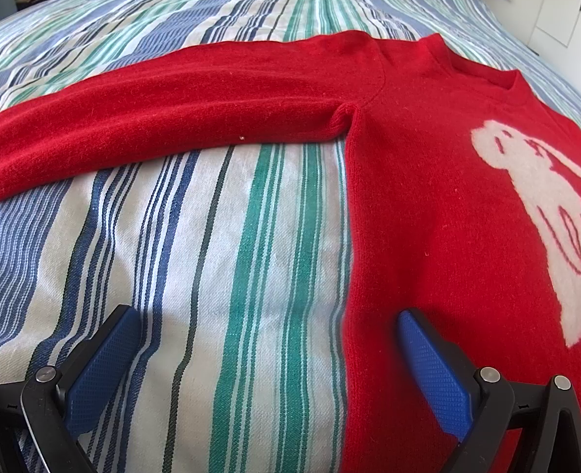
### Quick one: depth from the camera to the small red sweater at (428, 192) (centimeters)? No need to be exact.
13

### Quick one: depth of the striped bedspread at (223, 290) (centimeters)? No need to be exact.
9

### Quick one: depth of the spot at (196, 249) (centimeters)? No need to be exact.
10

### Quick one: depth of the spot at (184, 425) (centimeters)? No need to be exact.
7

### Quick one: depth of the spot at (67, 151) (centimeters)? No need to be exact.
10

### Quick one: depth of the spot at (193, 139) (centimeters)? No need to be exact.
12

